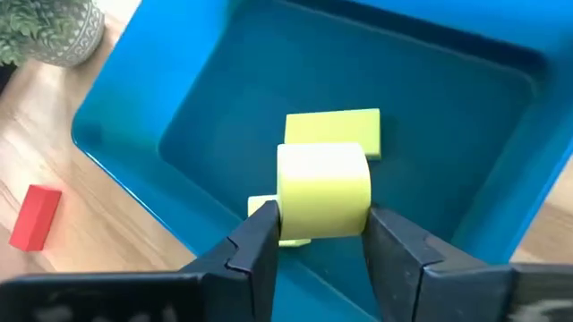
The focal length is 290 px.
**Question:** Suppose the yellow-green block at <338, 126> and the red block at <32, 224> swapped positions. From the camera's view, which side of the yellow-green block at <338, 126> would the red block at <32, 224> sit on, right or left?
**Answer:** Right.

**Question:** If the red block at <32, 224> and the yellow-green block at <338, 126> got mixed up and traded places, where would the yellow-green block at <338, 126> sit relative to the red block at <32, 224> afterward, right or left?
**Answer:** Left.

